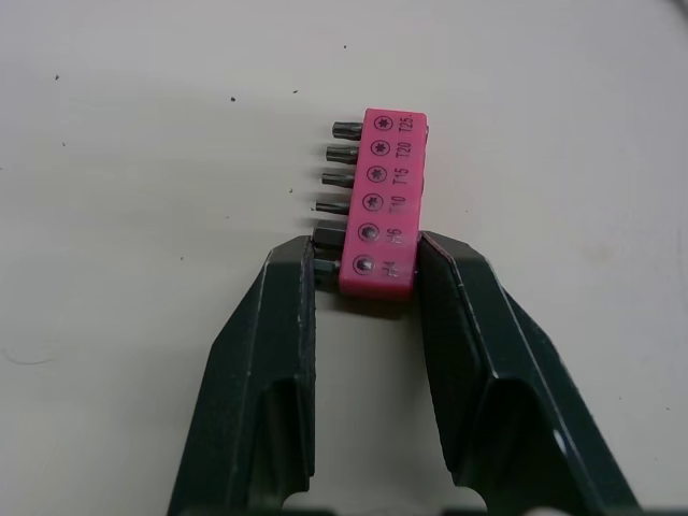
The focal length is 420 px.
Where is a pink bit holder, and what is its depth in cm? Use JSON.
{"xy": [386, 198], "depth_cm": 9.4}
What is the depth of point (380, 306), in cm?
9.6
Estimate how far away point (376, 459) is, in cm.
8.0
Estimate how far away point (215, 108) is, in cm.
12.0
